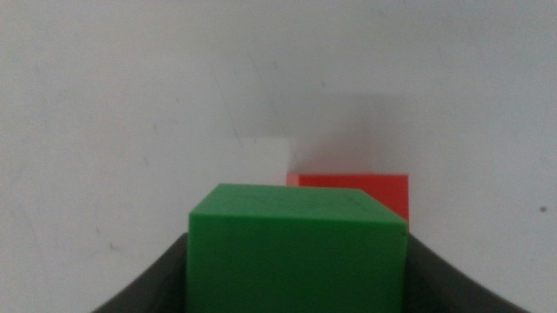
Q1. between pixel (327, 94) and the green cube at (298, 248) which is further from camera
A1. Pixel (327, 94)

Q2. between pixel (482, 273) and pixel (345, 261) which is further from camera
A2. Pixel (482, 273)

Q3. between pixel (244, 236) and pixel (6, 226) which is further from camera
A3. Pixel (6, 226)

